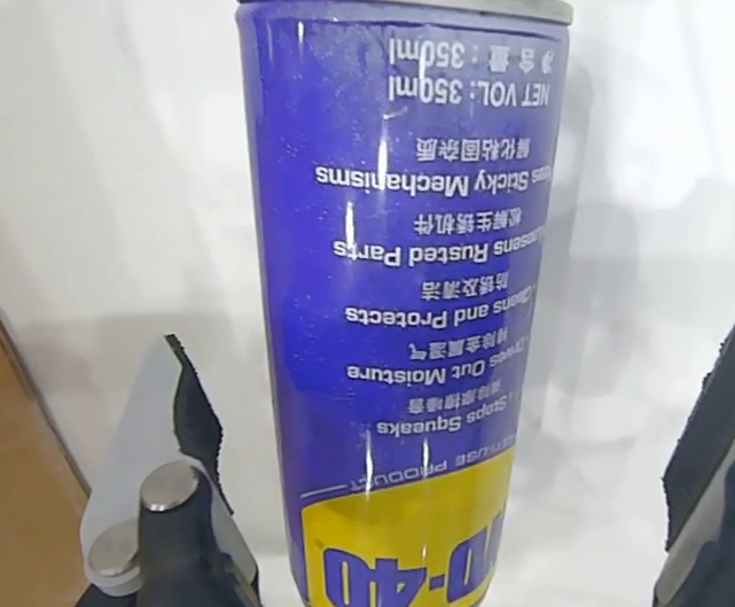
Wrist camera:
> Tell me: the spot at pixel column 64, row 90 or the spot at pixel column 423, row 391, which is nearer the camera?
The spot at pixel column 423, row 391
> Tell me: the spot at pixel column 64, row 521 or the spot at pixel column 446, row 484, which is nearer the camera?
The spot at pixel column 446, row 484
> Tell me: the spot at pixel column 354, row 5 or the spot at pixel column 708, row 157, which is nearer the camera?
The spot at pixel column 354, row 5
